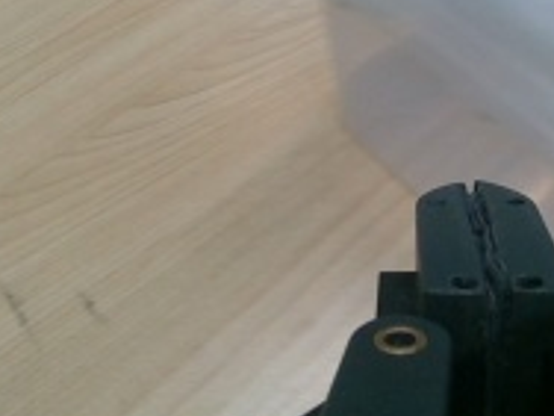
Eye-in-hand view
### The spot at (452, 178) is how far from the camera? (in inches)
10.2in.

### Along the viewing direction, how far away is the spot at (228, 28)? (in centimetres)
31.1cm.

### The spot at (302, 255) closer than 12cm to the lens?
No.

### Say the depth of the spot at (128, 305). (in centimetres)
25.3cm.

